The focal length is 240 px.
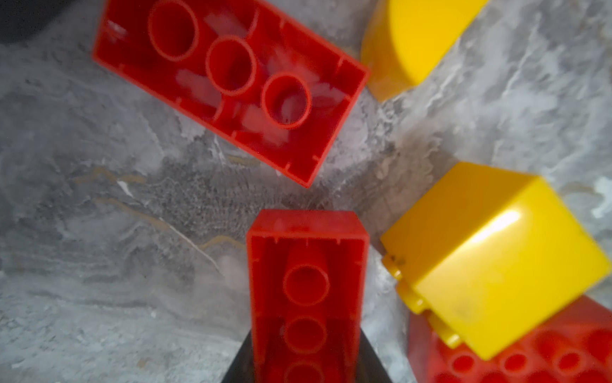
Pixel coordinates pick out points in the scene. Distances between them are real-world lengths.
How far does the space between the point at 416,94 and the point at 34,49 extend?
0.13 meters

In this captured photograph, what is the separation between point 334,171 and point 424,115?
0.115 feet

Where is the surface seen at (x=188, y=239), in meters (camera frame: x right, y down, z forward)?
(-0.048, 0.018, 0.095)

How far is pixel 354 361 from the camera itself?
6.8 cm

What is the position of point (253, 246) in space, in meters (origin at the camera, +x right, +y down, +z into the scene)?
(-0.014, 0.014, 0.063)

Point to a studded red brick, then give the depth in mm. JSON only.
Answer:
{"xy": [539, 367], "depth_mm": 80}

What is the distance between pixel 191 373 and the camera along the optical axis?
110 millimetres

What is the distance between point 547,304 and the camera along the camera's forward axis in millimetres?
61

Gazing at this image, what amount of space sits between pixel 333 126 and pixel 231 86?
3.8 cm

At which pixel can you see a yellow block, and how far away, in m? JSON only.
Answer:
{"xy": [491, 254], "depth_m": 0.058}

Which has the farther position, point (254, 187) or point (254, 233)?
point (254, 187)

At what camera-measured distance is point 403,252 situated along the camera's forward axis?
7.3 centimetres

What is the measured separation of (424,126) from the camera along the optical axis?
83 millimetres

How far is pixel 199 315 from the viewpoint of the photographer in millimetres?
102

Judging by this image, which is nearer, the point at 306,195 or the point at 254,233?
the point at 254,233

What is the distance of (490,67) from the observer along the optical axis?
0.08m

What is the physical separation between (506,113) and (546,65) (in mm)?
17

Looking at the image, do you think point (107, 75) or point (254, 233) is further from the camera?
point (107, 75)

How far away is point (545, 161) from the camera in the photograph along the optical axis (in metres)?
0.08

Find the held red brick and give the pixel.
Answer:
[306,305]

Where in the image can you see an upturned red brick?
(229, 79)
